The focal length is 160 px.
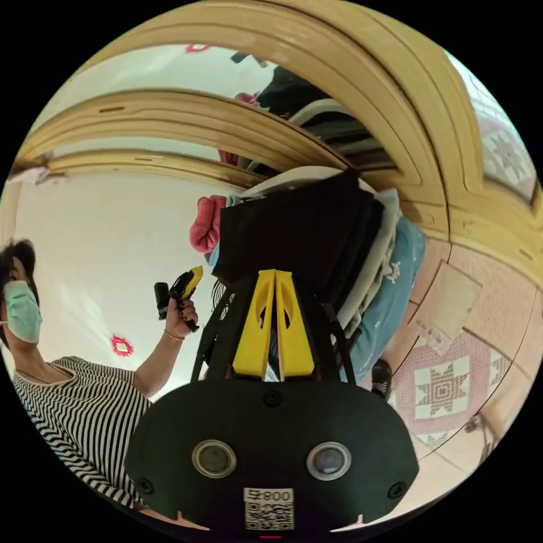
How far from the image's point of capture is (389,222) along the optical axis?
194 mm

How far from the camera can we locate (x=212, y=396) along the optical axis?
4.3 cm

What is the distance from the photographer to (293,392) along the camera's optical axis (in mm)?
46

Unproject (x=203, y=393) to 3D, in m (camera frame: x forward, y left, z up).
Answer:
(0.043, 0.025, -0.042)

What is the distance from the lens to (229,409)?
4.0cm

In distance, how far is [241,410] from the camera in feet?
0.131

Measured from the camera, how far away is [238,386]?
0.047 meters

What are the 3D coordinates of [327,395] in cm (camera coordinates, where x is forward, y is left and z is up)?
(4.4, -1.9, -4.2)

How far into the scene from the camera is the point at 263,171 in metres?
0.506

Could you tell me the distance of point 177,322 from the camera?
35.3 cm

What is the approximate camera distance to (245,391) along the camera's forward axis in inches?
1.79

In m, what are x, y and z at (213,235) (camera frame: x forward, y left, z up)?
(0.514, 0.208, 0.139)

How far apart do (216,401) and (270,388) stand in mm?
19
